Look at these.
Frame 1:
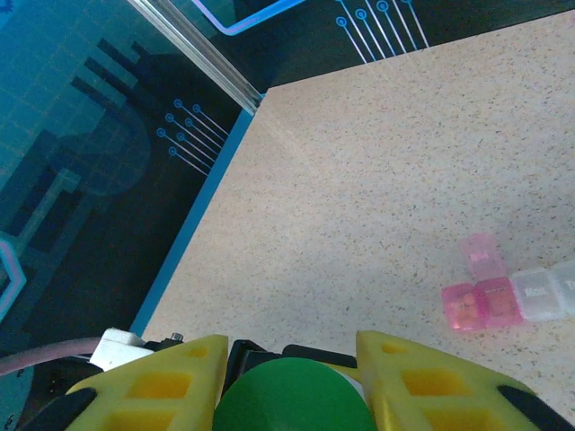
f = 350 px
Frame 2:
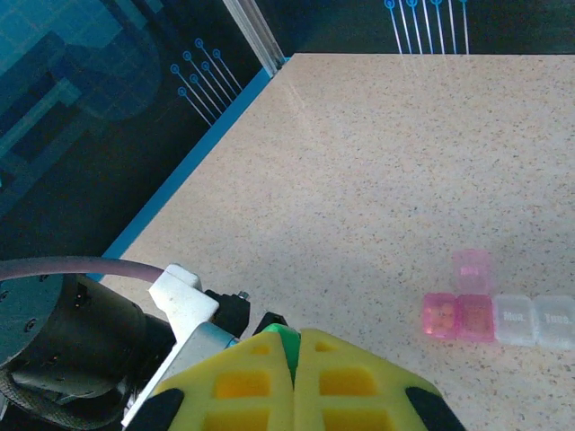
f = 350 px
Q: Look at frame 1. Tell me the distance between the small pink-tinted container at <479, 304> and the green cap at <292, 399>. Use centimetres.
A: roughly 27.9 cm
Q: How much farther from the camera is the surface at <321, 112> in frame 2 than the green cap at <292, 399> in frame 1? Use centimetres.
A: 52.2 cm
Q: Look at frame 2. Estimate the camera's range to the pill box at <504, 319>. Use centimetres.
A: roughly 28.7 cm
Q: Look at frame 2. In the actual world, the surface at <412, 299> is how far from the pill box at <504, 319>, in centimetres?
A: roughly 8.6 cm
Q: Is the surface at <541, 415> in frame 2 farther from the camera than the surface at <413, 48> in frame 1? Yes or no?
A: no
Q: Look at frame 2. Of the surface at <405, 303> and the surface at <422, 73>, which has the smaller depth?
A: the surface at <405, 303>
